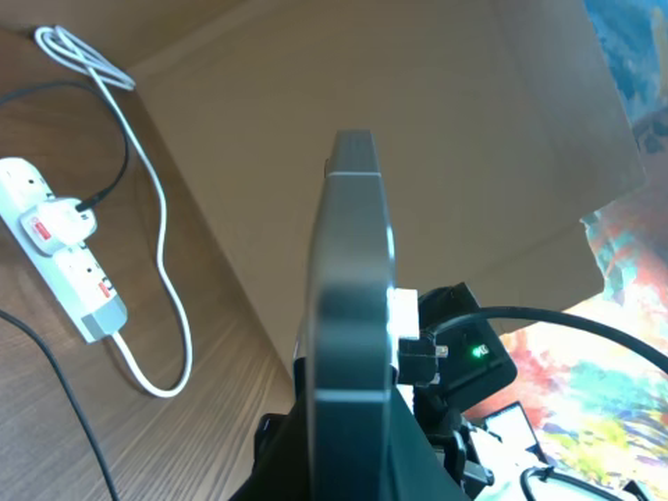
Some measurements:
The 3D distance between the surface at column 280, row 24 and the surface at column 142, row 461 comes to 70 cm.
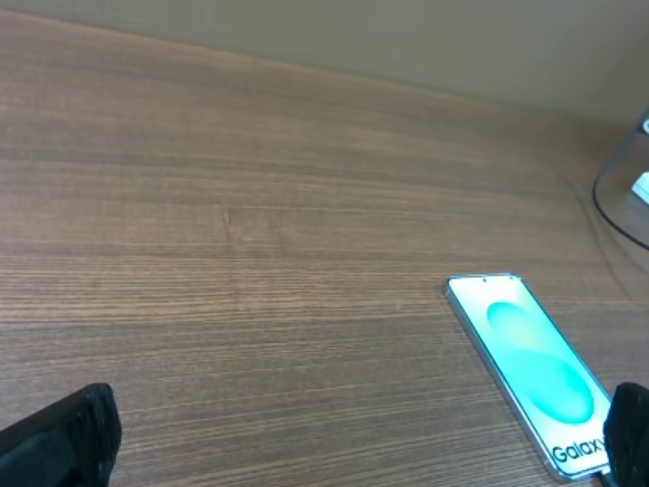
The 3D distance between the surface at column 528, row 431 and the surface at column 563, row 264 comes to 19 cm.
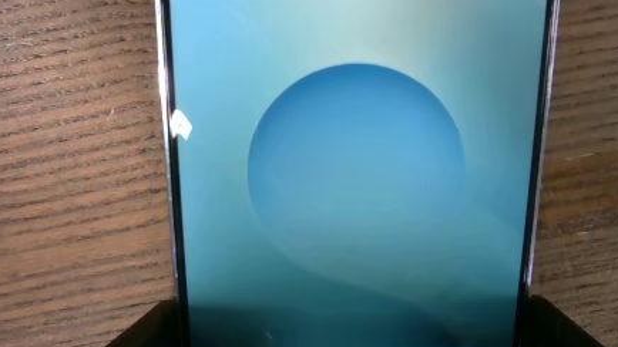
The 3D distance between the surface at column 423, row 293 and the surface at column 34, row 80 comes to 9 cm.
